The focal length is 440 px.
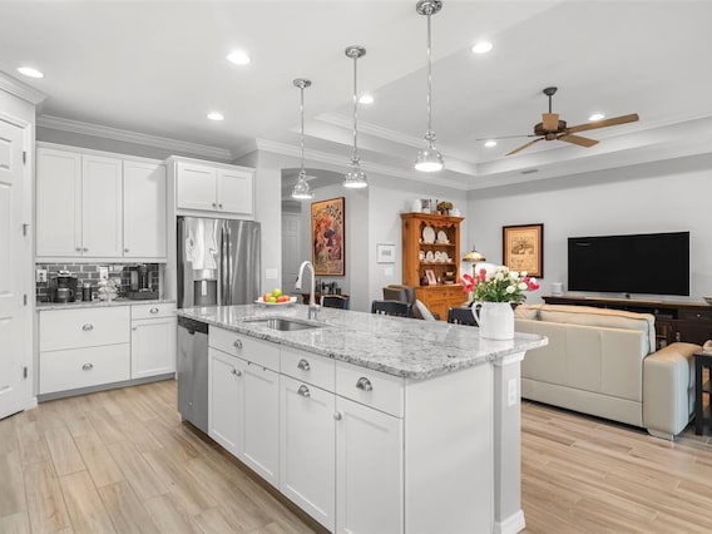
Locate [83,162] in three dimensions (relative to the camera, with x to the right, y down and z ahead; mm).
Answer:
(-2674, -1026, 4227)

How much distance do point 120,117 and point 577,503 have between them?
4951 mm

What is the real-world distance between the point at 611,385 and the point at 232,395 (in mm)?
2791

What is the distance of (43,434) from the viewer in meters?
3.21

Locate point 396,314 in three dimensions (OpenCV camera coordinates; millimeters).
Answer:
(327, 380, 3552)

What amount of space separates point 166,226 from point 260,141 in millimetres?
1455

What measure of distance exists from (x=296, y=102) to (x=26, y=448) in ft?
11.2

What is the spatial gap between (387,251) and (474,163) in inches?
85.3

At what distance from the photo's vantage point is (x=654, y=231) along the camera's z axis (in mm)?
6166

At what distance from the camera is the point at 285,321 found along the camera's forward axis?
315cm

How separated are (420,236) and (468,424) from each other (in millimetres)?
5374

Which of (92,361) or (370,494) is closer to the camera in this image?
(370,494)

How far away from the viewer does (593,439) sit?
3.17m

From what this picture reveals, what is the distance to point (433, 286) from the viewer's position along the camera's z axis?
705 cm

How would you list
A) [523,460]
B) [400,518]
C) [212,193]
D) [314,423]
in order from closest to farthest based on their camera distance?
[400,518]
[314,423]
[523,460]
[212,193]

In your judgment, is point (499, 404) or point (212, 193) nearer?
point (499, 404)

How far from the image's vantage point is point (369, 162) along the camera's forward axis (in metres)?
6.33

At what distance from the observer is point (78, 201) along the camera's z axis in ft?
13.8

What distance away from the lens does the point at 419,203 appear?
6.86 metres

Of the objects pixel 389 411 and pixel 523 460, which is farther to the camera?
pixel 523 460

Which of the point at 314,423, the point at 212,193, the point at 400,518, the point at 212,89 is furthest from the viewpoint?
the point at 212,193

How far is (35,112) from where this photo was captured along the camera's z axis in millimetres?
4009

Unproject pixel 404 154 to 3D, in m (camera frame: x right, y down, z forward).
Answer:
(0.66, -1.56, 6.09)
